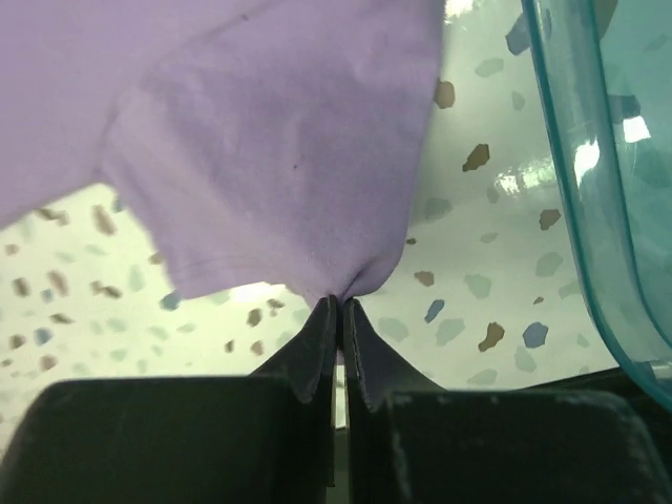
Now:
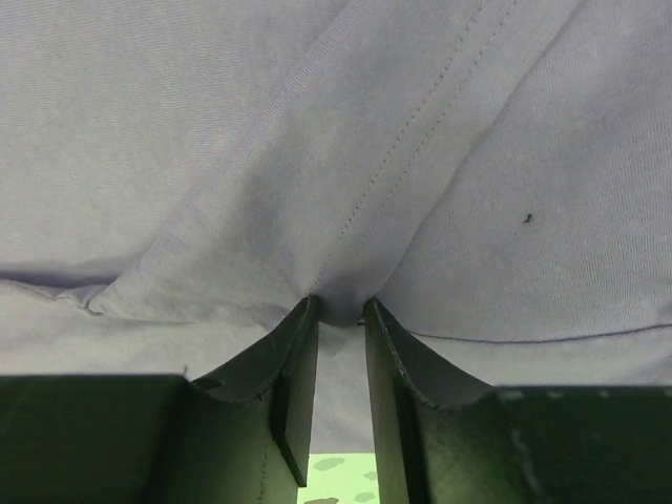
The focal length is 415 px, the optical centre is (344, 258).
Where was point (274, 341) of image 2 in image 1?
on the gripper
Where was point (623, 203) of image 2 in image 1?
out of view
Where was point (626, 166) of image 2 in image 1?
out of view
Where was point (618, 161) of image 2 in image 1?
out of view
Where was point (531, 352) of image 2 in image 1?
out of view
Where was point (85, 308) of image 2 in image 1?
out of view
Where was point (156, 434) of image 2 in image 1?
on the gripper
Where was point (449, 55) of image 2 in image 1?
out of view
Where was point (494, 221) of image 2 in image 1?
out of view
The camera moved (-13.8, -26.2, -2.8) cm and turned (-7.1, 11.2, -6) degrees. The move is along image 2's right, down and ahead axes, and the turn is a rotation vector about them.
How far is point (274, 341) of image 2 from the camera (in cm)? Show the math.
Same point in image 1: it moves with the camera, so can't triangulate
Depth ≈ 10.0 cm
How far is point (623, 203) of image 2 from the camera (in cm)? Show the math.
Same point in image 1: out of view, so can't triangulate
Depth ≈ 12.6 cm
